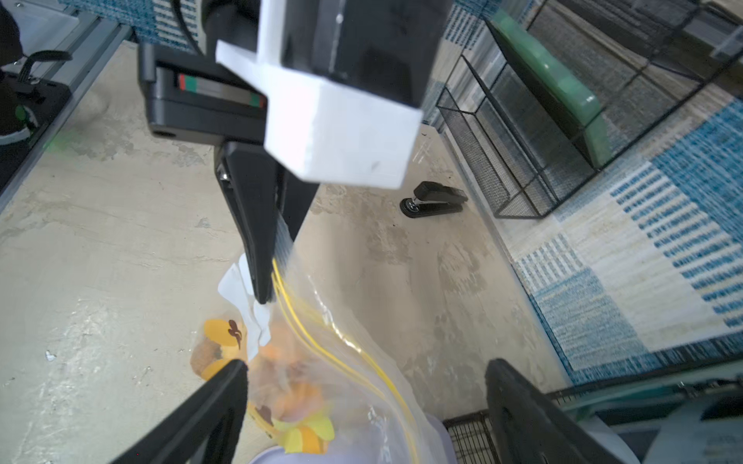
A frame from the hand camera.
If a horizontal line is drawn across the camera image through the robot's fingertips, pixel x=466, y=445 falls below it.
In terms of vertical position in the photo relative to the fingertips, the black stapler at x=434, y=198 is further up.
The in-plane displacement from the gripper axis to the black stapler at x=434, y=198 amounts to 12.0 cm right and 8.0 cm down.
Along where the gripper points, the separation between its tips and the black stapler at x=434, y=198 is 39.9 cm.
